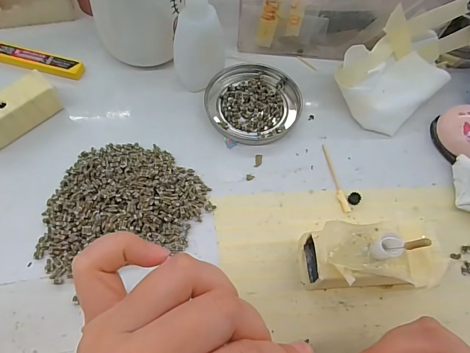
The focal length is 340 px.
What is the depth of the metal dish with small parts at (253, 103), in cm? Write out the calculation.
Endpoints: (204, 103), (302, 103)
Actual span: about 8.4 cm
Span in the image = 302 - 204 = 98 px
Distance from the camera = focal length * actual span / span in the image = 340 * 8.4 / 98 = 29.1 cm
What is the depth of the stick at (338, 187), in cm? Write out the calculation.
Endpoints: (322, 145), (348, 212)
Actual span: about 5.6 cm
Span in the image = sqrt((348 - 322)^2 + (212 - 145)^2) = 72 px
Distance from the camera = focal length * actual span / span in the image = 340 * 5.6 / 72 = 26.4 cm
